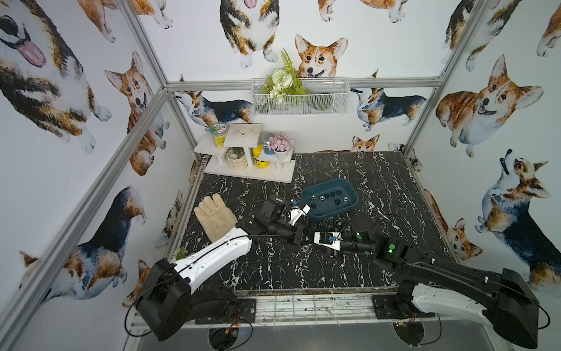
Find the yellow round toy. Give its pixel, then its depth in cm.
(257, 151), 106.5 cm
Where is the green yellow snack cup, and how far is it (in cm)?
(219, 131), 99.5 cm
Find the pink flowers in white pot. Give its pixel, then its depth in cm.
(280, 143), 91.5 cm
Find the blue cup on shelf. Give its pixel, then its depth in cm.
(265, 136), 98.5 cm
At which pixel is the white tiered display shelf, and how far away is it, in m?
(242, 156), 1.108 m
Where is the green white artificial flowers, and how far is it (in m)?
(284, 80), 0.788 m
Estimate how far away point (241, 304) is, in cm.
77.5
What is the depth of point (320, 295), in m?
0.798
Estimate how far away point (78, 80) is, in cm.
56.2
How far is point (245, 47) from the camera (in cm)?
84.9
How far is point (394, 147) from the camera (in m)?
1.272
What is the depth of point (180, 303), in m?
0.407
